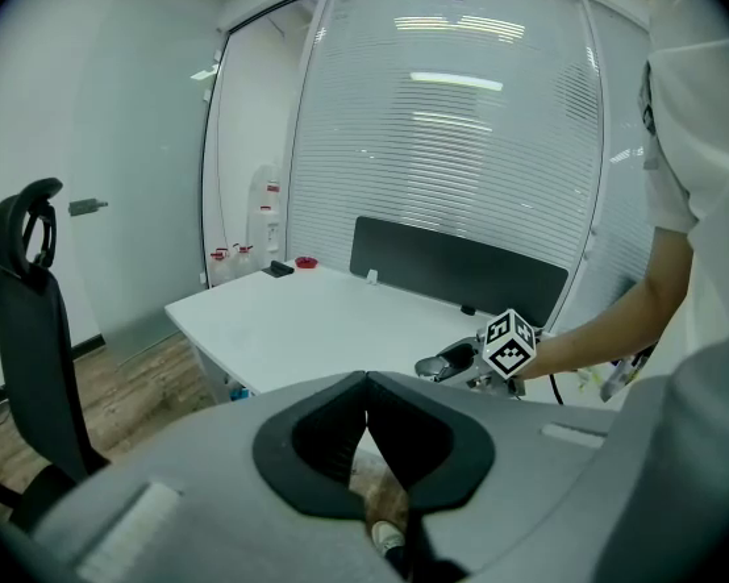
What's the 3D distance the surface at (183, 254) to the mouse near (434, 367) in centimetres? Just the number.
176.3
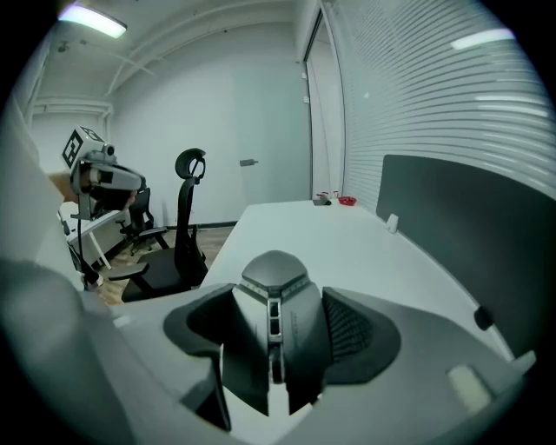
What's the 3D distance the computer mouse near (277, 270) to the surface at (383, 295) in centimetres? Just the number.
24.9
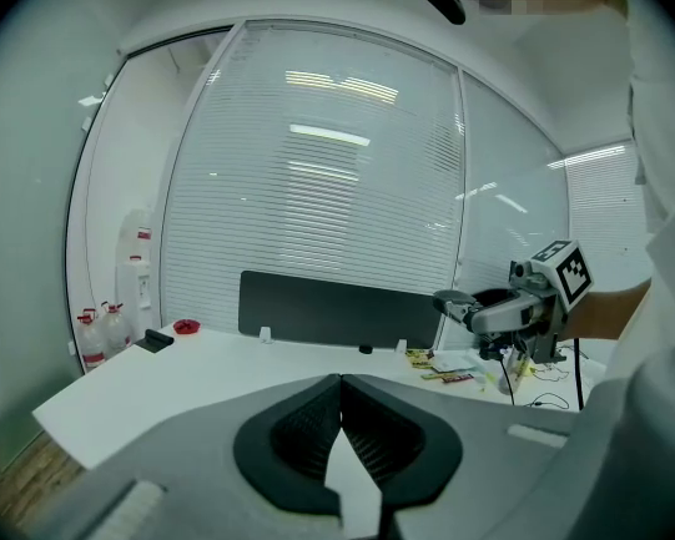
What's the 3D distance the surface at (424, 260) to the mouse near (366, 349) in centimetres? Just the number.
44.0
